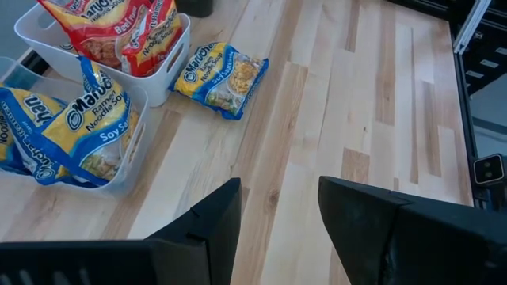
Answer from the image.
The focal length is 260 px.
<question>Does the blue-trimmed crinkly plastic noodle packet at (220, 76) stretch wider than 8 inches? Format: JSON</question>
<answer>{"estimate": false}</answer>
<question>Estimate the distance that separates the white bin at (36, 38) and the blue-trimmed crinkly plastic noodle packet at (220, 76). In inches, please. Format: JSON</question>
<answer>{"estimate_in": 10.3}</answer>
